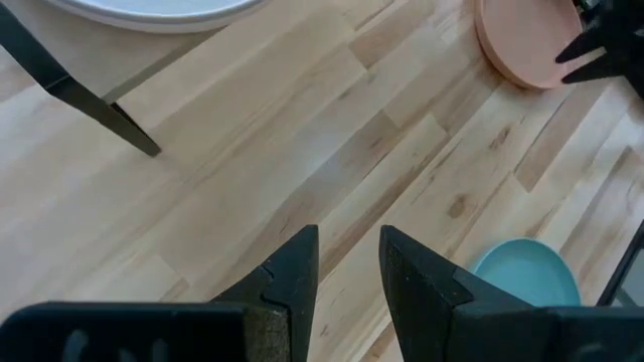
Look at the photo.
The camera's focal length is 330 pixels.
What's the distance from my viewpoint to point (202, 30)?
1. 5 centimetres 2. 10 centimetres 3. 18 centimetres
3
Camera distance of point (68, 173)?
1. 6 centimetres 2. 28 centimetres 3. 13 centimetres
2
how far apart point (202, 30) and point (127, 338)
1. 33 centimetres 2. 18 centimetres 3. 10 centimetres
2
